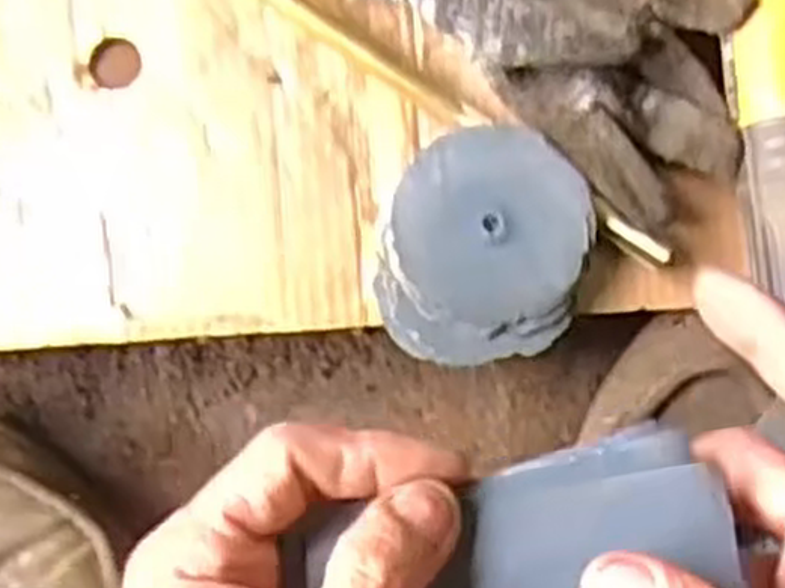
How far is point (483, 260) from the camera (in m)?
0.562
